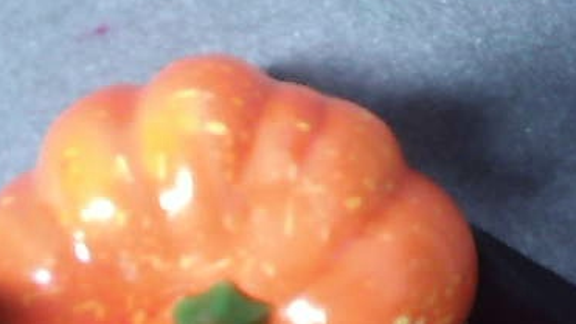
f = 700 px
Need the vertical delta between the gripper's pointing axis and the pumpkin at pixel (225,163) in tool coordinates. Round it.
3 cm up
